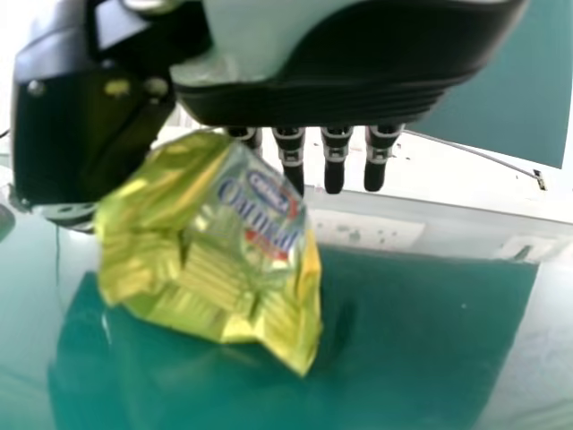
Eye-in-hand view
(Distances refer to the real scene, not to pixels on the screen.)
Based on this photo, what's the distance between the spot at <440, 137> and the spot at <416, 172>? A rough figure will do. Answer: 14 centimetres.
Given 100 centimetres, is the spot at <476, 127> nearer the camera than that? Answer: Yes.
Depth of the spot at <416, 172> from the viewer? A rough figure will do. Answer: 46 centimetres.
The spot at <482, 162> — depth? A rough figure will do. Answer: 51 centimetres.
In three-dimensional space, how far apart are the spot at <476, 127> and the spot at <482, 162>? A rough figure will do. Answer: 8 centimetres.
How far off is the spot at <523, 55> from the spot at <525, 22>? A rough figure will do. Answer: 7 centimetres.
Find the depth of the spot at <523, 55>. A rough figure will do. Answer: 51 centimetres.
